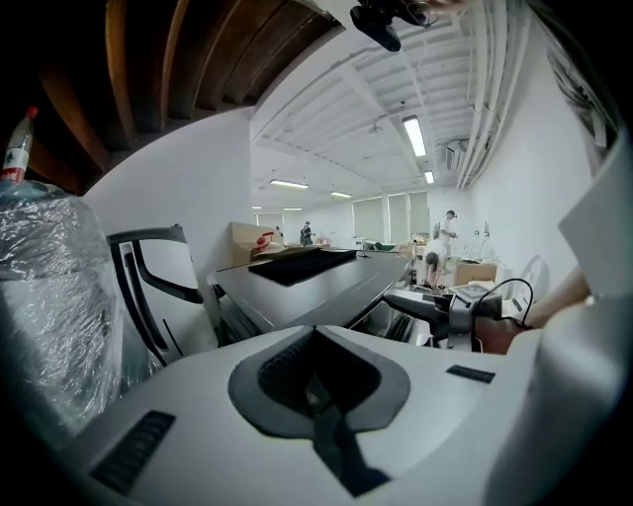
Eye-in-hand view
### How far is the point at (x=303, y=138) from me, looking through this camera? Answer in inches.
Roughly 85.6 in

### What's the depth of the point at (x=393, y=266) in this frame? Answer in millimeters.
Roughly 395 mm

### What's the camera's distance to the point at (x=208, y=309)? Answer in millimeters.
Roughly 1173 mm

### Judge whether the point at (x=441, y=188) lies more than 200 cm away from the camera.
Yes

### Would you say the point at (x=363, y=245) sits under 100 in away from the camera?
No

